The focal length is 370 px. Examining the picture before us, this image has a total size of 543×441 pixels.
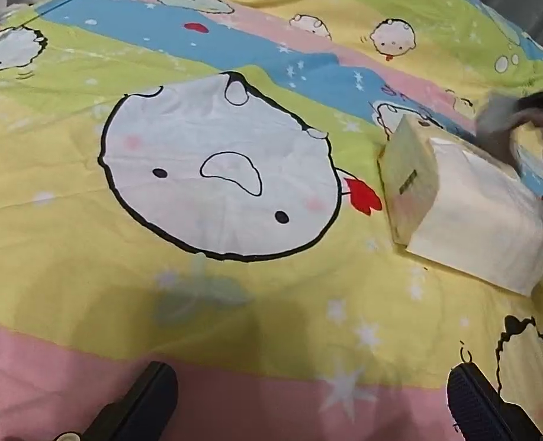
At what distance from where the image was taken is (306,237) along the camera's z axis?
7.31 inches

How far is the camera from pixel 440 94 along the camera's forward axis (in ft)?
1.51

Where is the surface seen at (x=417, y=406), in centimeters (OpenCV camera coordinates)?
(6.3, 8.1, 13.7)

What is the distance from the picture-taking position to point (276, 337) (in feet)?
0.46

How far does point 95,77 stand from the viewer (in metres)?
0.21

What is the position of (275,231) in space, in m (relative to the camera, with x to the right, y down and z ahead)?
(0.002, 0.006, 0.181)

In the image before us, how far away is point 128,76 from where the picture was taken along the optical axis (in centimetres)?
22.1

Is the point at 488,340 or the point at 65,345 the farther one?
the point at 488,340

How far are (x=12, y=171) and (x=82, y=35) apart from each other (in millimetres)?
161

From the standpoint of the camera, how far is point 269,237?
0.18 metres

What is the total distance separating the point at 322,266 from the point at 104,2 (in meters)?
0.33

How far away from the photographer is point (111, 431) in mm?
70

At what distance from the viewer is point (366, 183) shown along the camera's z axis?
0.24 meters

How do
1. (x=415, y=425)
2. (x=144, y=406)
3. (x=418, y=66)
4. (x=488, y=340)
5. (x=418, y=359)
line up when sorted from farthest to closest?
1. (x=418, y=66)
2. (x=488, y=340)
3. (x=418, y=359)
4. (x=415, y=425)
5. (x=144, y=406)

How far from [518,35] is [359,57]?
43.3 centimetres

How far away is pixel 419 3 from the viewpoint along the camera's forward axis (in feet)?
1.55

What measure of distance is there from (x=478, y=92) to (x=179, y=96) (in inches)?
21.52

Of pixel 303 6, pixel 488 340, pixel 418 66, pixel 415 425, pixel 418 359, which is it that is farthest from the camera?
pixel 418 66

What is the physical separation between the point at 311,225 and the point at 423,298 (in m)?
0.07

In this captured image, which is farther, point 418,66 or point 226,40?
point 418,66

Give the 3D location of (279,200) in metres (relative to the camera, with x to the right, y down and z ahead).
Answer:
(0.004, -0.011, 0.197)

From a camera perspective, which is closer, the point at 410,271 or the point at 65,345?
the point at 65,345

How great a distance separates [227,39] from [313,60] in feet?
0.30
